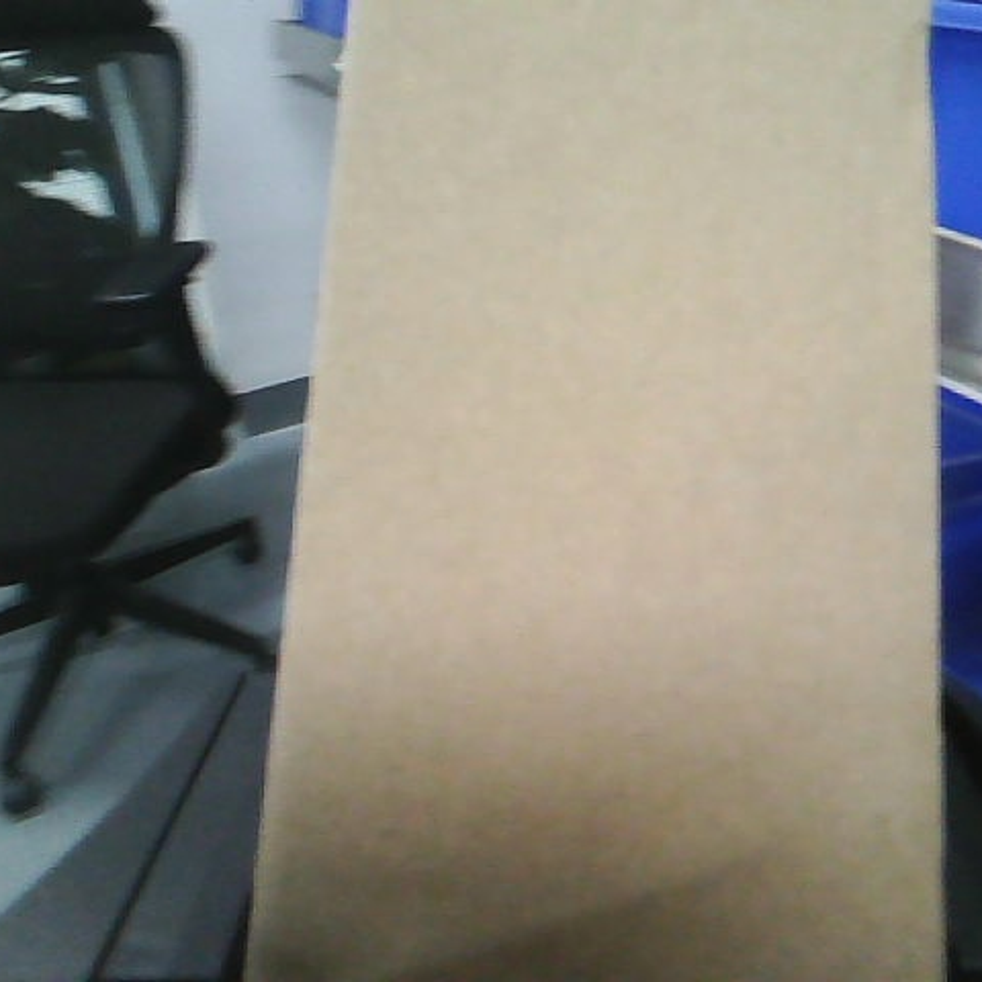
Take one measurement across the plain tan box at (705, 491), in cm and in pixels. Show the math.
Physical span ≈ 5.0 cm
Endpoints: (299, 491), (938, 491)
Span in pixels = 938 − 299 = 639 px
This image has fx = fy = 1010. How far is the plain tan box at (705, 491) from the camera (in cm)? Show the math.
Depth = focal length × physical span / span in pixels = 1010 × 5.0 / 639 = 7.9 cm
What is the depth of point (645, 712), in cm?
7.8
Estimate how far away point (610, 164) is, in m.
0.08
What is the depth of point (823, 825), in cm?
7.7
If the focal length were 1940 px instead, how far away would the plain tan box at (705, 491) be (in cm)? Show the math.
Depth = focal length × physical span / span in pixels = 1940 × 5.0 / 639 = 15.2 cm
